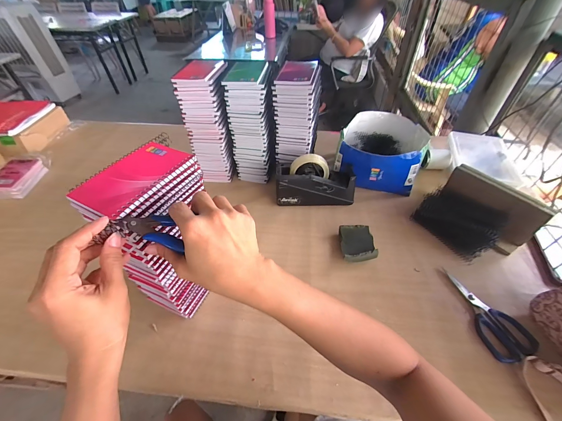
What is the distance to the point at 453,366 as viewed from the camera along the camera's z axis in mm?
435

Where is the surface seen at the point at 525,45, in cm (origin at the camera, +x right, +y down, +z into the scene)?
(72.1, -48.8, 74.5)

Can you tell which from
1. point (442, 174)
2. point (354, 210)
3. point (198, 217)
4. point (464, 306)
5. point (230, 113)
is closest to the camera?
point (198, 217)

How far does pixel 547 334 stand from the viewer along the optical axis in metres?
0.467

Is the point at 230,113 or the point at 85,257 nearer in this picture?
the point at 85,257

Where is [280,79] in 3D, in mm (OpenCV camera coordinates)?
(-1, -302, 581)

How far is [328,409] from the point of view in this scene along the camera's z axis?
1.297 feet

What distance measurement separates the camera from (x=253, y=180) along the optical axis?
789mm

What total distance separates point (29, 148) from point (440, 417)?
1.309 meters

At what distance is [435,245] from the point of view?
0.608m

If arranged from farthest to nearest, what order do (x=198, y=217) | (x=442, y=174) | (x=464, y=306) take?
1. (x=442, y=174)
2. (x=464, y=306)
3. (x=198, y=217)

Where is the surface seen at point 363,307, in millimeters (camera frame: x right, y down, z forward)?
(166, 195, 508)

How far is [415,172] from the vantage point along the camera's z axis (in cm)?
67.2

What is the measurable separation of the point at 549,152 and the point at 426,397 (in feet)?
2.690

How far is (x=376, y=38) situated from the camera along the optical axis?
2312 millimetres

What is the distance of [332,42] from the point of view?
2.436 m

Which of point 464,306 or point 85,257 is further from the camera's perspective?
point 464,306

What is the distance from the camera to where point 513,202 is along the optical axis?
1.960 feet

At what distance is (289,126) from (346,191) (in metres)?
0.226

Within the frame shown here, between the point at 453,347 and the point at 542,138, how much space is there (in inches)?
27.75

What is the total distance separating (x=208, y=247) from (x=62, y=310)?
0.426 ft

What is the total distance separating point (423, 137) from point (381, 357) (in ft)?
2.106

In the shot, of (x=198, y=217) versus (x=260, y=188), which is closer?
(x=198, y=217)
